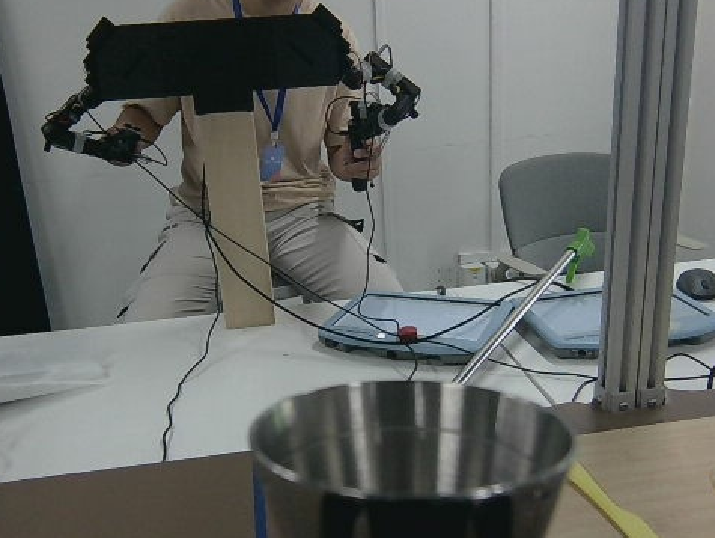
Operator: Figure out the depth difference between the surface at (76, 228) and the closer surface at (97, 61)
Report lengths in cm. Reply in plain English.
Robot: 130.4 cm behind.
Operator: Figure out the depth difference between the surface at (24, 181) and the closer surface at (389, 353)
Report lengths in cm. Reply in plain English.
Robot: 124.5 cm behind.
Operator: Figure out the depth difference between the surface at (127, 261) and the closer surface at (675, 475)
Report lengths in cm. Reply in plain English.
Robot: 191.1 cm behind.
